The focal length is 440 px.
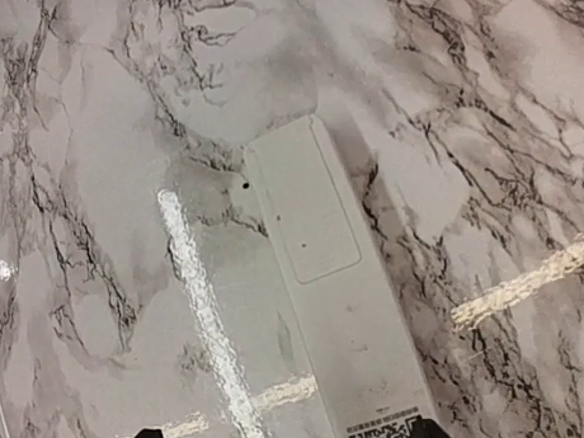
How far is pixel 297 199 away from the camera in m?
0.16

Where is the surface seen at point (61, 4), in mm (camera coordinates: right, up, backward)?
(-179, 170, -283)

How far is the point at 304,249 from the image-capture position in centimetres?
15.5

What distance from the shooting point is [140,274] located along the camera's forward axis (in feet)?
0.65

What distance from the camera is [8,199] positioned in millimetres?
244

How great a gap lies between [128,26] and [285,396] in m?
0.23

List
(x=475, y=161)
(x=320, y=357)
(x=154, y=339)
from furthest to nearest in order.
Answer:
(x=154, y=339) > (x=475, y=161) > (x=320, y=357)

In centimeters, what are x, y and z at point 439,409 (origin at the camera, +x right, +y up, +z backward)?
(5.5, -7.0, -14.6)

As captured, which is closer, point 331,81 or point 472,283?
point 472,283

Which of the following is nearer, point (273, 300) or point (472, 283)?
point (472, 283)

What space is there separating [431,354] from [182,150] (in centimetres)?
14.5

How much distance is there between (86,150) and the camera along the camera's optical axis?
229 mm

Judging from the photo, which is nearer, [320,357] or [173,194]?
[320,357]

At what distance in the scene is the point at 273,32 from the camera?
0.685 feet

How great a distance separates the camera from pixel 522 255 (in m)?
0.15

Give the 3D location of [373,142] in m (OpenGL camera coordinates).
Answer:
(0.034, 0.032, -0.179)

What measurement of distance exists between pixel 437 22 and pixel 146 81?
0.512 ft

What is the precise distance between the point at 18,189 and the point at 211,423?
19.1cm

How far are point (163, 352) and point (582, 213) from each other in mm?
186

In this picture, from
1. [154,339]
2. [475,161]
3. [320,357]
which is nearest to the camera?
[320,357]

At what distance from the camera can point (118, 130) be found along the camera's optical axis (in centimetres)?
22.5

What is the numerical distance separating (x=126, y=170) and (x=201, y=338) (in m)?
0.10

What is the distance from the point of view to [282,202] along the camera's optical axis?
16.1cm
